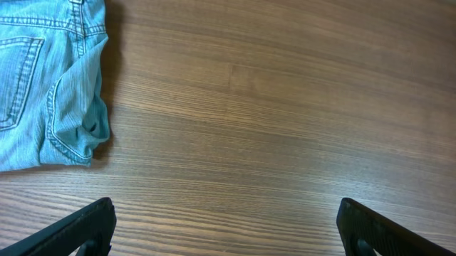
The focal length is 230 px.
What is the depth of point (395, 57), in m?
0.446
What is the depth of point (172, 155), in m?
0.307
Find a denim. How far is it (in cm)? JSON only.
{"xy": [54, 128], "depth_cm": 23.2}
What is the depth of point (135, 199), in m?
0.283
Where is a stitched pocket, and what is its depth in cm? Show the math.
Location: (19, 48)
Edges: (21, 37), (21, 114)
Apparent size = 114 - 37 = 77 px
True size ≈ 8.7 cm
Depth = focal length × true size / apparent size = 230 × 8.7 / 77 = 26.0 cm
